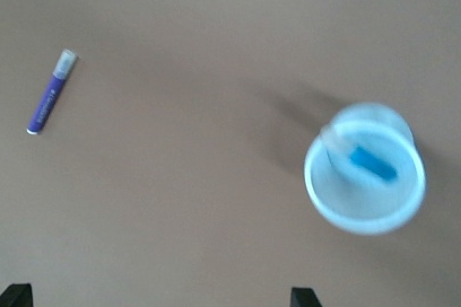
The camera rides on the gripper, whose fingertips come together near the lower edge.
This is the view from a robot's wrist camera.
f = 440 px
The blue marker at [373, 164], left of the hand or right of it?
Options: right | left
right
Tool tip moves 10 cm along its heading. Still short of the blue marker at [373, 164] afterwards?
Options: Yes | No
Yes
